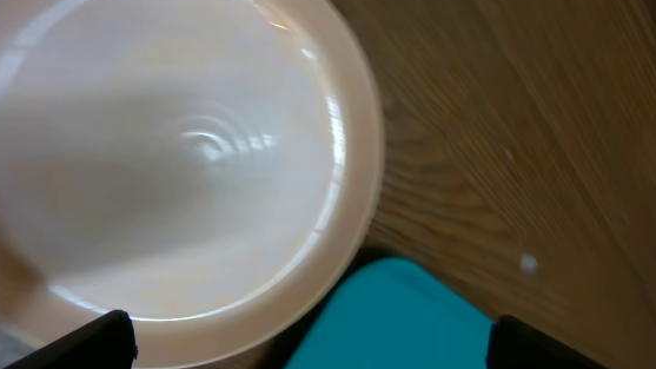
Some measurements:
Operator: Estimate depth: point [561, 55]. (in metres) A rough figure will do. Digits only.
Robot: 0.32
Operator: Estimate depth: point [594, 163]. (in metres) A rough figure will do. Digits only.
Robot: 0.38
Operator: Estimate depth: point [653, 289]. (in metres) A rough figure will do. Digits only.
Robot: 0.54
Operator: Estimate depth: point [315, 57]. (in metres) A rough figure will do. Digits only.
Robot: 0.20
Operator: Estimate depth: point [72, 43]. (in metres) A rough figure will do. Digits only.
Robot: 0.15
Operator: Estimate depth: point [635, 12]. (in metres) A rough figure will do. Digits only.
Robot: 0.36
